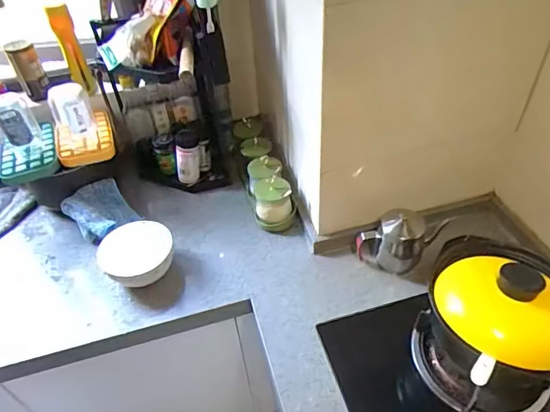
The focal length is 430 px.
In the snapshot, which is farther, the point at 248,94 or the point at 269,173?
the point at 248,94

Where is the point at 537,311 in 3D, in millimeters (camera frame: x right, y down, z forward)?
(355, 142, 581)

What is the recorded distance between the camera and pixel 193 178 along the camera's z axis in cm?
107.3

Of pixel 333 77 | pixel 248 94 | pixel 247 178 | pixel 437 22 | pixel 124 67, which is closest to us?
pixel 437 22

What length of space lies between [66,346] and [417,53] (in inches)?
33.60

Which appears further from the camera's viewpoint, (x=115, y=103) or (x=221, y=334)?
(x=115, y=103)

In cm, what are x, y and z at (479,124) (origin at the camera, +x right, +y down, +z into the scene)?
(41.2, -16.5, 86.9)

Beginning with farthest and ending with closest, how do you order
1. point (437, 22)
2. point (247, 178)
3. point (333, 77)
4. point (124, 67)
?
point (247, 178)
point (124, 67)
point (333, 77)
point (437, 22)

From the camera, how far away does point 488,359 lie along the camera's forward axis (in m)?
0.550

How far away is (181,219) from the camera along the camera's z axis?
3.390ft

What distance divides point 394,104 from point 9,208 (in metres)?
0.929

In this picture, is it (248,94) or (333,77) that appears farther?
(248,94)

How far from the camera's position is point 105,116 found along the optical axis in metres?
1.094

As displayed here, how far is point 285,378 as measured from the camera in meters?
0.732

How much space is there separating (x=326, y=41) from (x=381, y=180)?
33.9 cm

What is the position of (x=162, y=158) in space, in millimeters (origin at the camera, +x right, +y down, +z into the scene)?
(-287, -121, 1097)

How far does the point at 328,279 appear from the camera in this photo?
88.0cm

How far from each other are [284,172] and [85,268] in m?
0.489

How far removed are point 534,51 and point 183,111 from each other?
2.540 ft

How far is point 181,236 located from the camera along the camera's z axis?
3.252 ft

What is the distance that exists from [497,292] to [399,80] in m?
0.441

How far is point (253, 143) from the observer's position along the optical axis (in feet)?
3.479

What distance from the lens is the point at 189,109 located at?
1093 millimetres
